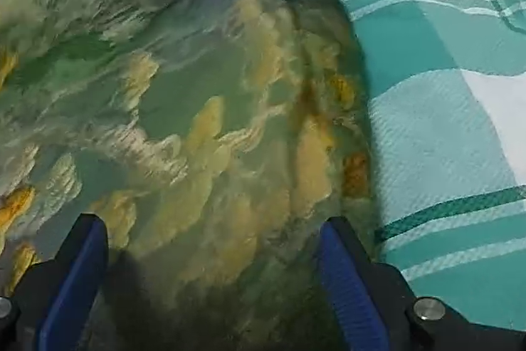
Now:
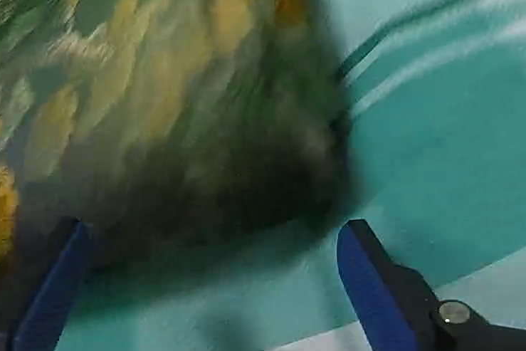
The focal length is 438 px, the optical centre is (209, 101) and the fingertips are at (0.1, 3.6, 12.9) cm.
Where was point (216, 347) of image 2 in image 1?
out of view
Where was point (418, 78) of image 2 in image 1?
[453, 268]
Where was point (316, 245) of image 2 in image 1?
out of view
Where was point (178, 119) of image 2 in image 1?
[245, 271]
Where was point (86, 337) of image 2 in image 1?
out of view
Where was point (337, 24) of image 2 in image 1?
[386, 184]
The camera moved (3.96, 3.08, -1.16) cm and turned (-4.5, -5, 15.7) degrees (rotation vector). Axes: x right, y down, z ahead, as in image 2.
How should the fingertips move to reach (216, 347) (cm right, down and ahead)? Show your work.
In image 1: out of view, so can't triangulate
Depth: about 13.5 cm
Right of the camera: about 0.2 cm
Down from the camera: about 8.5 cm
From the fingertips = (right, down, depth) - fingertips = (0.2, 8.5, 13.5) - (0.1, 3.6, 12.9) = (0.1, 4.9, 0.6) cm
If I closed now, would that point be between the fingertips? no
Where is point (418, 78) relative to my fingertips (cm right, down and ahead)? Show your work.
In image 1: (453, 268)
Lens distortion: too large to triangulate
Depth: about 14.5 cm
Right of the camera: about 7.5 cm
Down from the camera: about -0.8 cm
From the fingertips = (right, down, depth) - fingertips = (7.5, -0.8, 14.5) - (0.1, 3.6, 12.9) = (7.4, -4.4, 1.6) cm
If I closed now, would that point be between the fingertips? no
